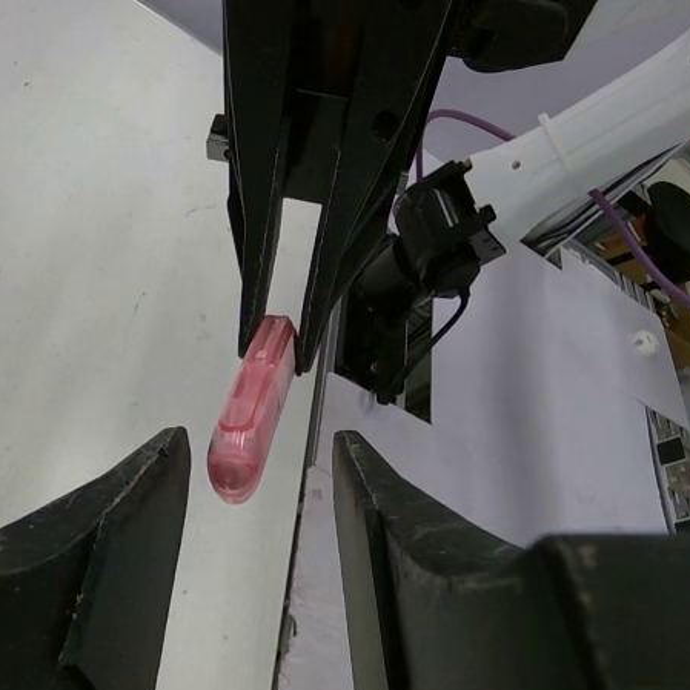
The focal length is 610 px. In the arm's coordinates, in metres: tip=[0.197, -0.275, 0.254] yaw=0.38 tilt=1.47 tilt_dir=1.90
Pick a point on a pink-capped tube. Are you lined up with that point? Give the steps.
Pink-capped tube: pixel (242, 437)
Where the gripper would land, going straight down: (254, 446)
Error right in the image ≈ -0.003 m
Error up in the image ≈ 0.001 m
Image right, in the arm's axes = (cos(yaw), sin(yaw)) = (cos(0.38), sin(0.38)) = (0.929, 0.371)
Image up, in the arm's axes = (-sin(yaw), cos(yaw)) = (-0.371, 0.929)
Move = error right * image right + error up * image up = -0.003 * (0.929, 0.371) + 0.001 * (-0.371, 0.929) = (-0.003, 0.000) m
Target = tip + move = (0.197, -0.275) + (-0.003, 0.000) = (0.194, -0.275) m
Distance to move = sqrt((-0.003)^2 + 0.000^2) = 0.003 m
Lined up (within 0.02 m)? 0.003 < 0.02, so yes
